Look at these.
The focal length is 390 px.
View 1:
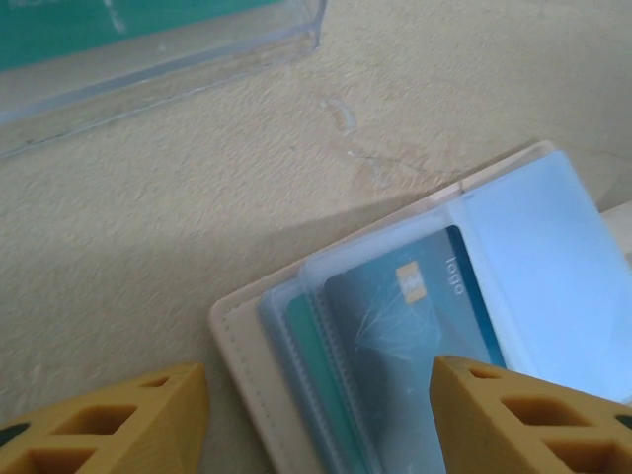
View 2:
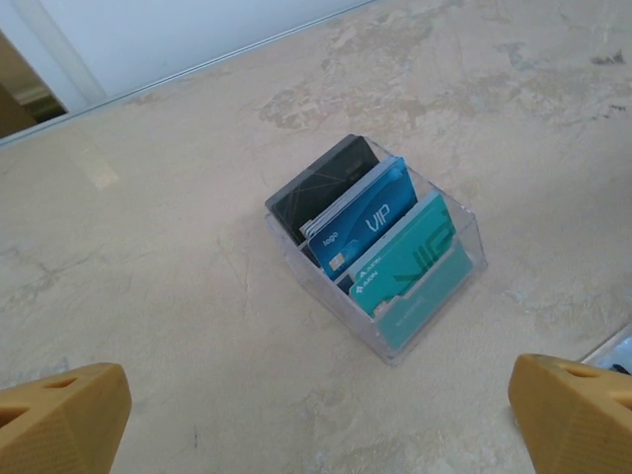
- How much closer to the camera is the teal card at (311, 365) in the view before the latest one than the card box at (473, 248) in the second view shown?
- 16.4 centimetres
